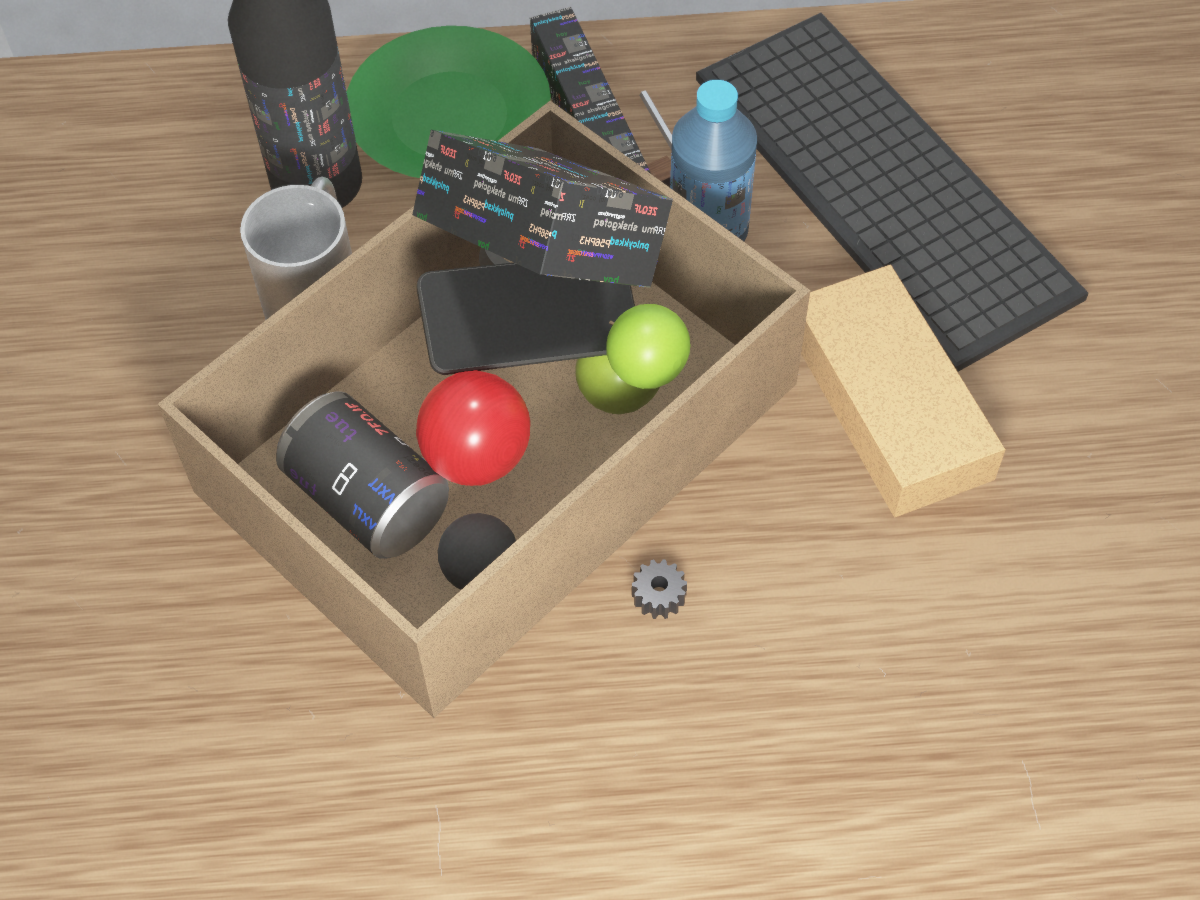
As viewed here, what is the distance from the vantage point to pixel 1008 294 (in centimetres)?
138.4

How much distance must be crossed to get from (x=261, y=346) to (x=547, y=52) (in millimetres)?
394

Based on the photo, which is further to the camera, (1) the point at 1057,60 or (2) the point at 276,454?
(1) the point at 1057,60

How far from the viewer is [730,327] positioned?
1367 mm

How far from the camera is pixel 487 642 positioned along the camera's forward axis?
1211 millimetres

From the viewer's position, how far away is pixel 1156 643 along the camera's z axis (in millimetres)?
1247

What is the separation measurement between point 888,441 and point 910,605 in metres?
0.119

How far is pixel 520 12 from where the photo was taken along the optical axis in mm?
1872

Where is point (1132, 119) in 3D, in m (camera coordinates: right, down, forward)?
(0.448, -0.278, 1.499)

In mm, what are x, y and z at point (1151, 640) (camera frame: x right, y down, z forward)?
(386, 133, 1248)

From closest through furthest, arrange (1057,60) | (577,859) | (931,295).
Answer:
(577,859) < (931,295) < (1057,60)

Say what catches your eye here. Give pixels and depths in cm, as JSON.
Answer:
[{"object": "gear", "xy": [659, 598], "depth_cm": 125.0}, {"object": "bottle", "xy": [716, 157], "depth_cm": 133.1}]

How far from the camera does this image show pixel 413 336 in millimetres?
1387

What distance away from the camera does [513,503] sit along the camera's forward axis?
51.50 inches

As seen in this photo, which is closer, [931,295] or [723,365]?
[723,365]

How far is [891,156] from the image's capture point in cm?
145.8

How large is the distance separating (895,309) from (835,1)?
0.663 m

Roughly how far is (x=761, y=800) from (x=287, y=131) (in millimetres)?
617
